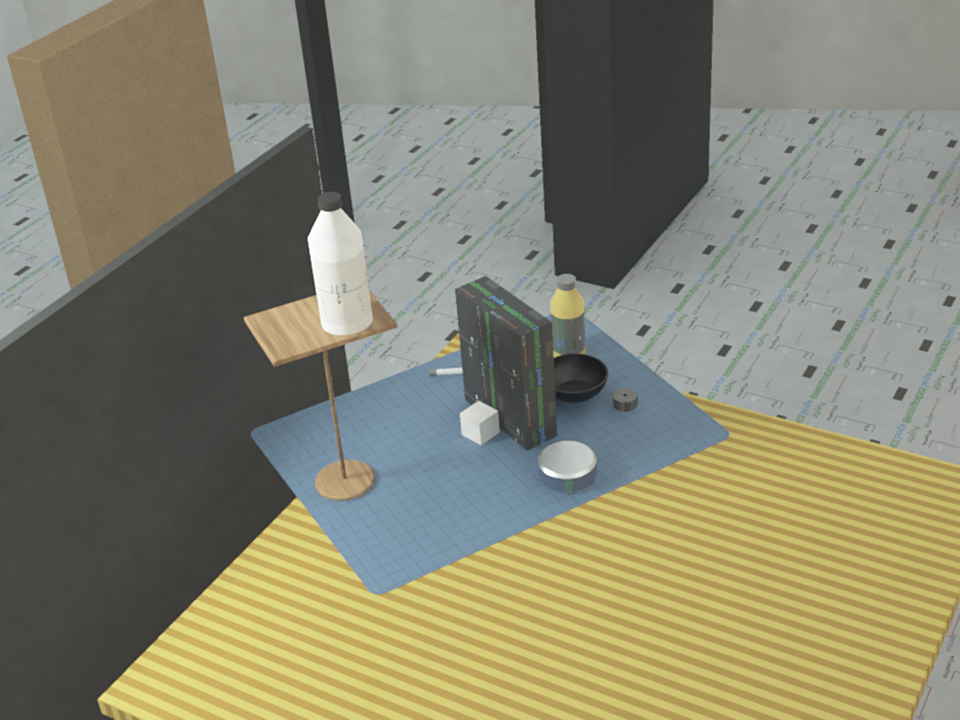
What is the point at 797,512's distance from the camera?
1970 mm

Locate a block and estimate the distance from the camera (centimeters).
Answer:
[479,422], 211.8 centimeters

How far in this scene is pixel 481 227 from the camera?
4.57m

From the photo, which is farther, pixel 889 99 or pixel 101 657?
pixel 889 99

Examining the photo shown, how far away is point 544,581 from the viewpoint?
1.89 metres

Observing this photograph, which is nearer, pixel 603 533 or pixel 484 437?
pixel 603 533

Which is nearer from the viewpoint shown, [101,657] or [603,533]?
[603,533]

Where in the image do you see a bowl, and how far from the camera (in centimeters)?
(578, 377), 225.3 centimeters

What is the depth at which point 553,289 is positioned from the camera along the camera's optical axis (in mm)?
4231

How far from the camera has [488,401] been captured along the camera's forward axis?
2166mm

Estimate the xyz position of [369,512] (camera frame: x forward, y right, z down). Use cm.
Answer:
(202.9, -15.8, 21.9)

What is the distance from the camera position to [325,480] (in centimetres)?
208.3

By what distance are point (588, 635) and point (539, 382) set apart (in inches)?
16.33

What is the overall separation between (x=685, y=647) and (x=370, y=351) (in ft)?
7.71

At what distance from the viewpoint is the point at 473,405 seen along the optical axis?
2.15 metres

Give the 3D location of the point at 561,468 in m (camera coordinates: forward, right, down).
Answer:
(2.026, 0.117, 0.155)

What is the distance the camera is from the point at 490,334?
6.809 feet

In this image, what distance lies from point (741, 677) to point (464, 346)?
0.69 meters

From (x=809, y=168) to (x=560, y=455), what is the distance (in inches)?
117.03
